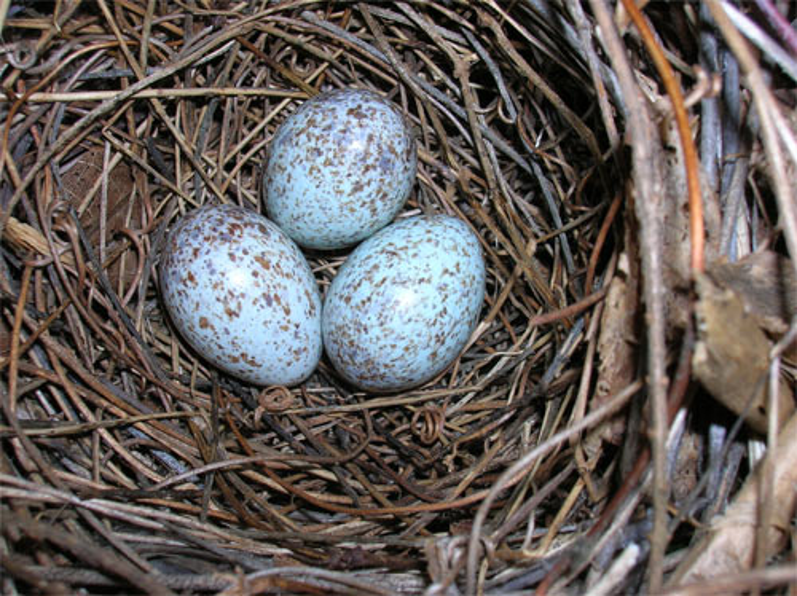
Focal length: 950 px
How much distance separates the camera from the brown leaf at column 734, row 356?
A: 4 inches
B: 2 inches
A: 4 inches
Determine whether the egg at column 243, row 295 is narrower than 0.3 inches.
A: Yes
B: No
B: No
At what distance from the camera does the dried leaf at column 616, row 348 appear?
A: 4 inches
B: 9 inches
A: 4 inches
